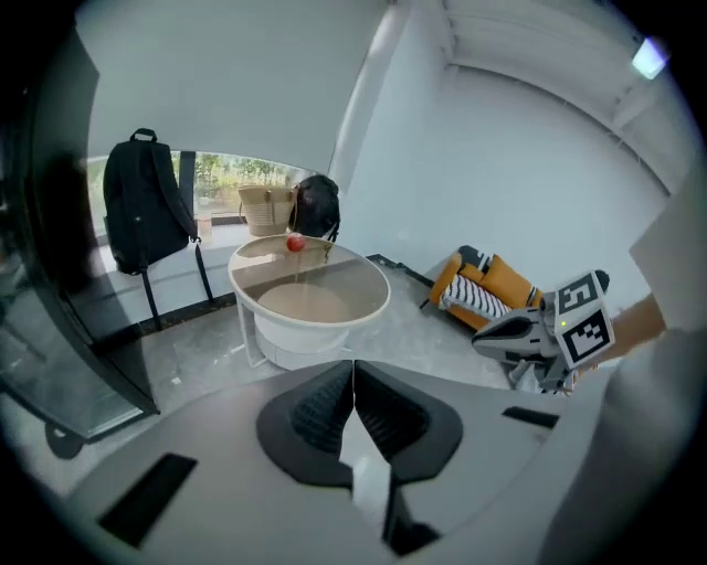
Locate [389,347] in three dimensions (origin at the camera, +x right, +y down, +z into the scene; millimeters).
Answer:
(237, 423, 1003)

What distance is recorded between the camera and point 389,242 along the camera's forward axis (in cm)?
214.7

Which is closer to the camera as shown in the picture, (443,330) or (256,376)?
(256,376)

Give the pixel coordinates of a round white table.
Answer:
[310,297]

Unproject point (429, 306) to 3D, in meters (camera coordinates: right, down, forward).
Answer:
(0.789, 0.267, 1.611)

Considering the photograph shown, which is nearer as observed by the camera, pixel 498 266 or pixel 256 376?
pixel 256 376

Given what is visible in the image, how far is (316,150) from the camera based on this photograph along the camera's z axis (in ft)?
3.188

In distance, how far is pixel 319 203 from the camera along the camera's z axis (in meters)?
0.911

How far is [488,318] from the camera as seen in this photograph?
3.609ft

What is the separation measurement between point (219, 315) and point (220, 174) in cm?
77.0

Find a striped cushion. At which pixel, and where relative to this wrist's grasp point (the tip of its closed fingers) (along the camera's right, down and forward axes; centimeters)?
(474,296), offset (98.0, 7.7, 106.5)

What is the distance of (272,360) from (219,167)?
995 millimetres

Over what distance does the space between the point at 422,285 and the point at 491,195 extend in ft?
4.232

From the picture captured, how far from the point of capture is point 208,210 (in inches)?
23.87

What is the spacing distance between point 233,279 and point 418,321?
4.320 feet

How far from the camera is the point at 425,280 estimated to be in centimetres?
201.7

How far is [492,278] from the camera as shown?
4.313 ft

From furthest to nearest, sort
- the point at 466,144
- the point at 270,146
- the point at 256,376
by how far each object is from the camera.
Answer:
the point at 466,144 > the point at 270,146 > the point at 256,376

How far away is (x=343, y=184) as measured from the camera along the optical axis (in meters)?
1.144
